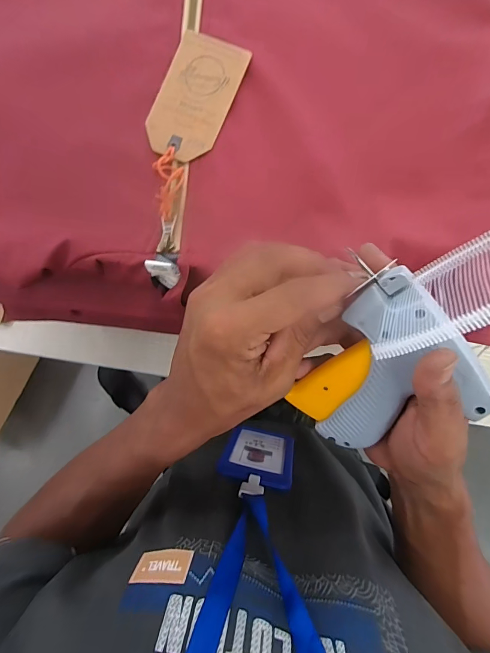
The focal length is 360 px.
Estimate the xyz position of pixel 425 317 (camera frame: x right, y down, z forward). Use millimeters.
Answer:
(93, -4, 188)

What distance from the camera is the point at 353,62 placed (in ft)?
0.969

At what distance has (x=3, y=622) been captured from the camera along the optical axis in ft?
0.709

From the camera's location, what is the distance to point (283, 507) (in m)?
0.290

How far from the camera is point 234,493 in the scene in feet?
0.947

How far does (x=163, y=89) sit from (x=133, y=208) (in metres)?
0.101

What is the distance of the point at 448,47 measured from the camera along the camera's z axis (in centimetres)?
28.8

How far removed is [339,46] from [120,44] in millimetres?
184

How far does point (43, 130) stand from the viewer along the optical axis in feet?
1.023

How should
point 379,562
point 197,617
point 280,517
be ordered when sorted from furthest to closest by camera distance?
point 280,517 → point 379,562 → point 197,617

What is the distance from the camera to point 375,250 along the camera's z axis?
21.6cm

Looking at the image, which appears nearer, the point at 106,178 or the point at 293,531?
the point at 293,531

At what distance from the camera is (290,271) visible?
0.208 metres

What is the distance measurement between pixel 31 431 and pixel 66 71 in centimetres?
140.0

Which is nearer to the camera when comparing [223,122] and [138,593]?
[138,593]

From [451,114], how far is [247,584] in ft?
1.185

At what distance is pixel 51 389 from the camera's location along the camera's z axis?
138.3 centimetres

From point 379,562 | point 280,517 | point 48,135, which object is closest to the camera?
point 379,562

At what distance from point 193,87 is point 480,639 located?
0.488m

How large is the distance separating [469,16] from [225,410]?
0.354 meters

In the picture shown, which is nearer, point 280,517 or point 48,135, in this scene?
point 280,517

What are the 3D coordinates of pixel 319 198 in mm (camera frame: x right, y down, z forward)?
(59, -101, 287)

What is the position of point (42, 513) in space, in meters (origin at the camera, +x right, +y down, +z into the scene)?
(-0.159, 0.147, 0.287)
